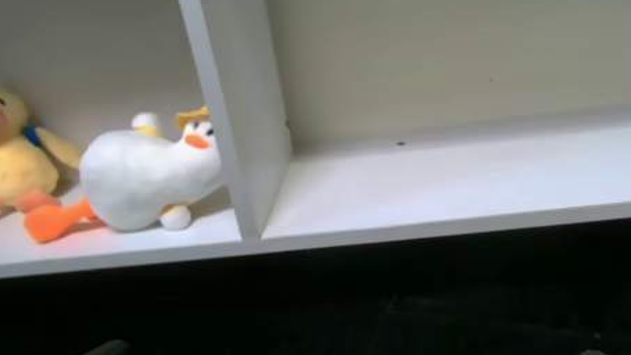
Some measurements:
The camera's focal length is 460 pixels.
**Question:** If I stand where the camera is, which way do I move my hand to go from the white duck plush at 149,175 to the yellow duck plush at 13,168, left or right?
**Answer:** left

**Question:** Shifting my gaze from the white duck plush at 149,175 to the yellow duck plush at 13,168 in this shot, do my eyes move left or right?
**Answer:** left

